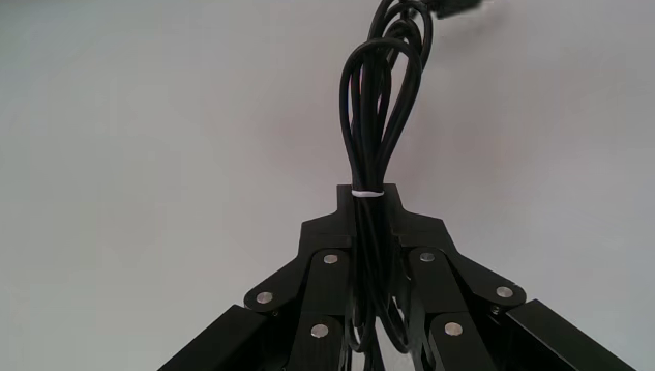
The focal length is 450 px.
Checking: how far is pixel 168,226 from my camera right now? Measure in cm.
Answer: 29.9 centimeters from the camera.
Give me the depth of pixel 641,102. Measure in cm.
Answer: It's 20.3 centimeters away.
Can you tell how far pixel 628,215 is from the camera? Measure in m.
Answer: It's roughly 0.206 meters from the lens.
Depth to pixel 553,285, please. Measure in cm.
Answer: I'd estimate 22.0 centimeters.
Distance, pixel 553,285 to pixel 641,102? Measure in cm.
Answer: roughly 9.5 centimeters
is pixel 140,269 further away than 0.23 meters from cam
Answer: yep
